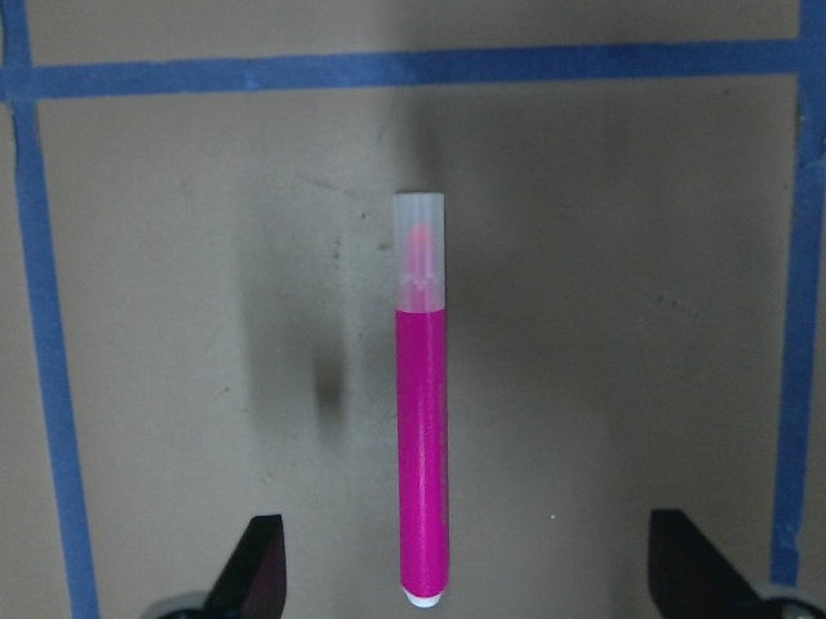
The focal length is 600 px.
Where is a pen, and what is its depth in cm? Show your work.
Position in the image: (417, 212)
Edge pixels: (398, 400), (446, 399)
Size in pixels = √((446 − 398)² + (400 − 399)²) = 48 px
True size ≈ 1.4 cm
Distance from the camera = focal length × true size / size in pixels = 600 × 1.4 / 48 = 17.5 cm
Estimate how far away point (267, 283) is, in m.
0.183
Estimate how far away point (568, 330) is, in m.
0.184
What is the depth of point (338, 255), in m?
0.181
